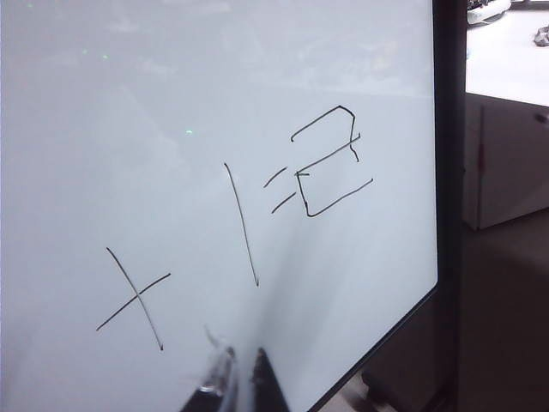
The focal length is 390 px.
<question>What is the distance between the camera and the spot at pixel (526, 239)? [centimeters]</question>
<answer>It's roughly 148.8 centimeters from the lens.</answer>
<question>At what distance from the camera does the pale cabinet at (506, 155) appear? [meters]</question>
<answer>The pale cabinet at (506, 155) sits about 1.390 meters away.</answer>
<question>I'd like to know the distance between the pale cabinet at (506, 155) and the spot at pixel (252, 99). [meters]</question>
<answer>Looks like 1.374 meters.</answer>
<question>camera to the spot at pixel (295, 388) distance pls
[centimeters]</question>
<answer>I'd say 45.3 centimeters.</answer>
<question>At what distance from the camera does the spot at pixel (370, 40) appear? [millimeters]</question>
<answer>The depth is 346 millimeters.</answer>
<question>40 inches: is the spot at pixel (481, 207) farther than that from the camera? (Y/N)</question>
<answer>Y</answer>
